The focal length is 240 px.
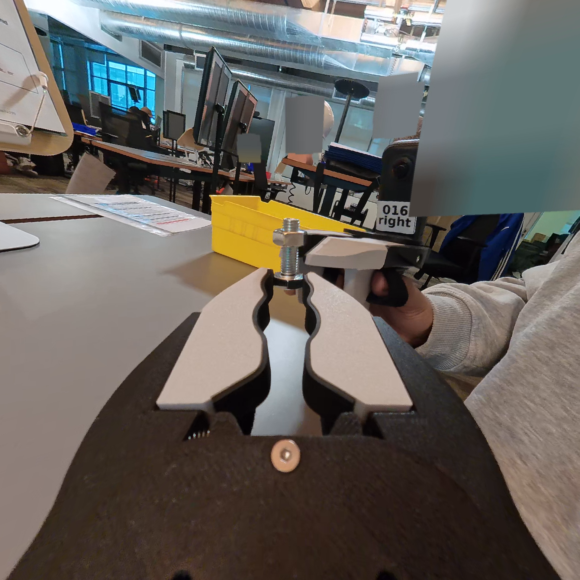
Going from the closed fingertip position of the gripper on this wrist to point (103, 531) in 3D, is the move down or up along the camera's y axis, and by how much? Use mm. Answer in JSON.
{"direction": "down", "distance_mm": 50}

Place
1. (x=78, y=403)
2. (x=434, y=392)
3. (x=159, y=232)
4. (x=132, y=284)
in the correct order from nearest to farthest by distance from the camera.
(x=434, y=392) → (x=78, y=403) → (x=132, y=284) → (x=159, y=232)

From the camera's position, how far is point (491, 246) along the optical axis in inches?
76.00

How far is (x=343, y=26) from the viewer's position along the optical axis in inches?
140.99

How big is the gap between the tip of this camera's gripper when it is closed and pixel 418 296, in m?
0.15

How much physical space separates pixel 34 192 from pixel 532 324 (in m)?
4.10

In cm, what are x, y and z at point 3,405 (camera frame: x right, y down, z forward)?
(-18.2, 7.3, 15.4)

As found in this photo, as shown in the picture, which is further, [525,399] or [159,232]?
[159,232]

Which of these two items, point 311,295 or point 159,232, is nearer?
point 311,295

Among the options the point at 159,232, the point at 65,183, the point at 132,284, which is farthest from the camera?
the point at 65,183

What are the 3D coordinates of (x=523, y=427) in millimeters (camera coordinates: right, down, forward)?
(173, 102, 181)

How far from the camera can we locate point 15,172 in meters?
3.28

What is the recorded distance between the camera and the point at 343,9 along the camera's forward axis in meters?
3.80

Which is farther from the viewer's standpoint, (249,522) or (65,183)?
(65,183)

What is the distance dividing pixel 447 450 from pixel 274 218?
0.39m

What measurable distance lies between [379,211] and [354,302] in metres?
0.18

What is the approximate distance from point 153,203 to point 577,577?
89.8 cm

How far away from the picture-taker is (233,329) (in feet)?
0.28

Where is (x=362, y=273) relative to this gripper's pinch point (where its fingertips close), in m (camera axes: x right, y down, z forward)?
(0.051, -0.002, 0.021)

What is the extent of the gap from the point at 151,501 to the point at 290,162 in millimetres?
1857

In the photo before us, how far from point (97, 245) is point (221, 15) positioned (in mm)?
5813

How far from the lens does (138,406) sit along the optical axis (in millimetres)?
63

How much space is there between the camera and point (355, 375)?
71 millimetres

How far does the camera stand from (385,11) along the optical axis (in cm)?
321.9

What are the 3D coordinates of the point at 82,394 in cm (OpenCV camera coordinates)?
(-14.8, 7.4, 17.3)

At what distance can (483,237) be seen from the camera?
2.04 meters

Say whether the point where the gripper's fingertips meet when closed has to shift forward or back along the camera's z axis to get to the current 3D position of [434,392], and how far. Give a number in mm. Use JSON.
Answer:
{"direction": "back", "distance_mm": 78}
